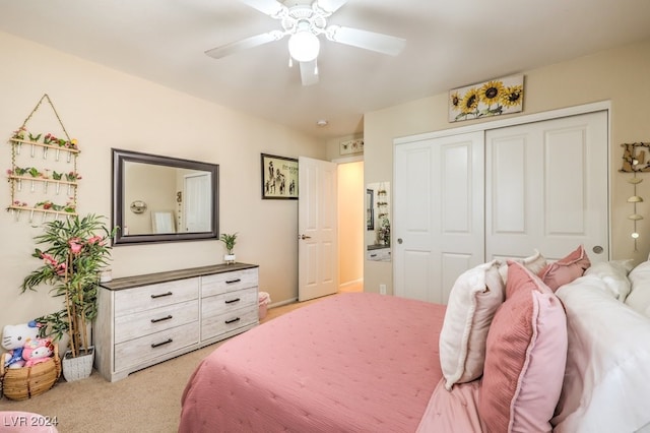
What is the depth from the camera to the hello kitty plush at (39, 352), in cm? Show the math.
Edge pixels: (22, 352), (53, 352)
Physical size across the line of sight ≈ 21.8 cm
Apparent size = 53 - 22 = 31 px
Focal length ≈ 300 px
Depth = focal length × physical size / apparent size = 300 × 21.8 / 31 = 211.0 cm
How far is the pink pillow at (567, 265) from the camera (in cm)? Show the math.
Edge pixels: (543, 282), (588, 256)
Physical size across the line of sight ≈ 23.4 cm
Apparent size = √((588 - 543)² + (282 - 256)²) = 52 px
Depth = focal length × physical size / apparent size = 300 × 23.4 / 52 = 135.0 cm
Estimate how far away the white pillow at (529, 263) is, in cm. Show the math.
Edge pixels: (498, 271), (545, 258)
Physical size across the line of sight ≈ 24.9 cm
Apparent size = √((545 - 498)² + (271 - 258)²) = 49 px
Depth = focal length × physical size / apparent size = 300 × 24.9 / 49 = 152.4 cm
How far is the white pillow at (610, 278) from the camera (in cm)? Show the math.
Edge pixels: (584, 274), (628, 274)
Physical size across the line of sight ≈ 18.6 cm
Apparent size = 628 - 584 = 44 px
Depth = focal length × physical size / apparent size = 300 × 18.6 / 44 = 126.8 cm
